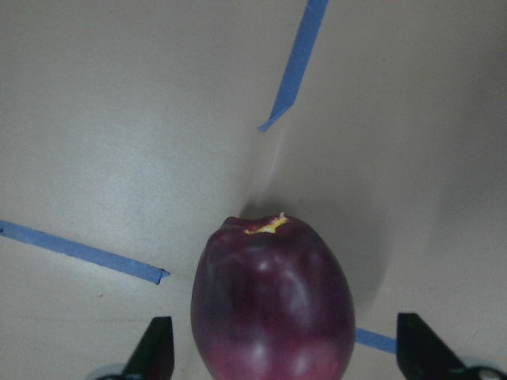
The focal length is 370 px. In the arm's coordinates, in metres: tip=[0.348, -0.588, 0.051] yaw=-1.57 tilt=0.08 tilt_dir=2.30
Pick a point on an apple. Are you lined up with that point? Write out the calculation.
Apple: pixel (274, 305)
Going straight down, the gripper lands at: (282, 322)
Offset right in the picture ~ -0.003 m
Offset up in the picture ~ 0.010 m
Picture right, in the arm's axes = (cos(yaw), sin(yaw)) = (cos(-1.57), sin(-1.57)) = (0.001, -1.000)
Picture up, in the arm's axes = (-sin(yaw), cos(yaw)) = (1.000, 0.001)
Move = offset right * picture right + offset up * picture up = -0.003 * (0.001, -1.000) + 0.010 * (1.000, 0.001) = (0.010, 0.003) m
Goal = tip + move = (0.348, -0.588) + (0.010, 0.003) = (0.358, -0.585) m
Distance to move = sqrt(0.010**2 + 0.003**2) = 0.010 m
Lined up (within 0.02 m)? 0.010 < 0.02, so yes
